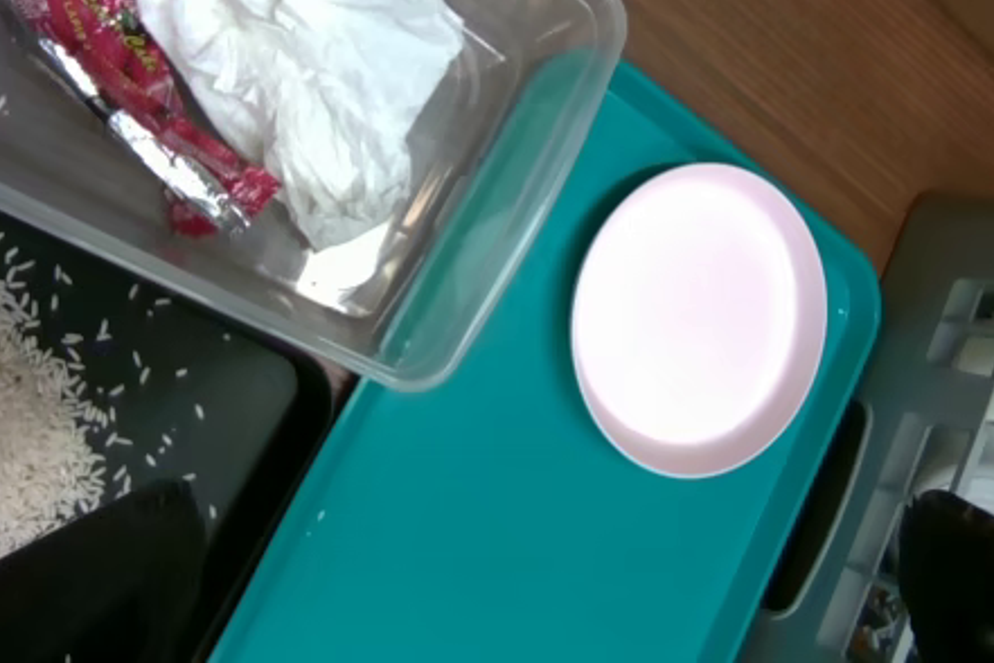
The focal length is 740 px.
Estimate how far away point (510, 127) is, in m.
0.371
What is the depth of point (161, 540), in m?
0.085
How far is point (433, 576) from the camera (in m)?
0.390
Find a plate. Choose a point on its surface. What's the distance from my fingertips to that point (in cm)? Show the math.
Where the fingertips would meet: at (548, 518), depth ≈ 9.5 cm
Plate: at (699, 298), depth ≈ 45.0 cm
Ahead = object depth − fingertip depth = 45.0 − 9.5 = 35.5 cm
Right of the fingertips ≈ 8.9 cm
Down from the fingertips ≈ -1.0 cm
Distance = √(ahead² + right² + down²) = √(35.5² + 8.9² + (-1.0)²) = 36.6 cm
